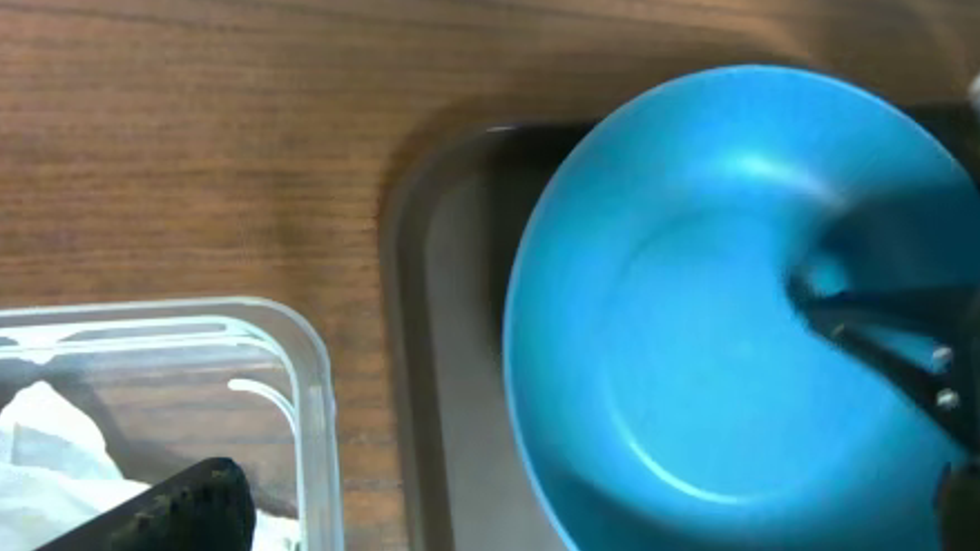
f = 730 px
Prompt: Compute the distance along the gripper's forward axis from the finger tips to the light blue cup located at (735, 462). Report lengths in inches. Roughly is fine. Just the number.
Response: 6

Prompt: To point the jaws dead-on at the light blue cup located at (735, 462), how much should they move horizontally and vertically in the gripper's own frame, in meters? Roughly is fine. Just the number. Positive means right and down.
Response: +0.05, +0.13

